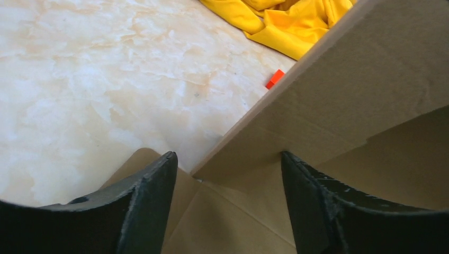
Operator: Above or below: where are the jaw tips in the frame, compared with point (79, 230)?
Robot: above
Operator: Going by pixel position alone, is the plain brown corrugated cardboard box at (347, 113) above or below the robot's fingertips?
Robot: above
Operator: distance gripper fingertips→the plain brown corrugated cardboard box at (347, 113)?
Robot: 7.5 cm
